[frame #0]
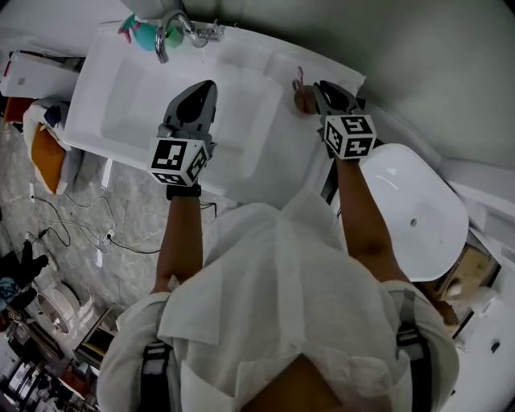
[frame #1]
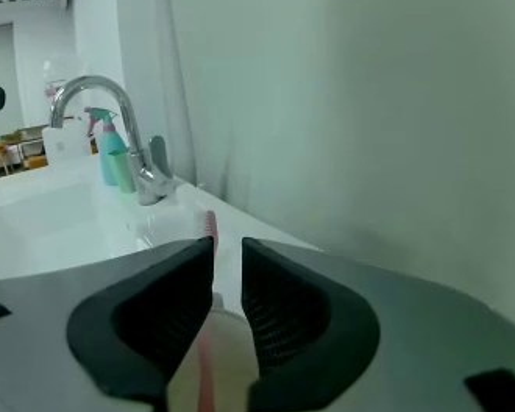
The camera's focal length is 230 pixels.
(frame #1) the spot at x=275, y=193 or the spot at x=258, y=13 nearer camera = spot at x=258, y=13
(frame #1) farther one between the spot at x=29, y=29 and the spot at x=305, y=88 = spot at x=29, y=29
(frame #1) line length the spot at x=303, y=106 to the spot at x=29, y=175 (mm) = 925
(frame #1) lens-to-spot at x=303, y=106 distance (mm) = 353
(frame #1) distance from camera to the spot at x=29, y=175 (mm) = 623
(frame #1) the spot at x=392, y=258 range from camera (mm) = 354
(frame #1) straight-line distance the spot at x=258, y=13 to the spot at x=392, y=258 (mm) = 464
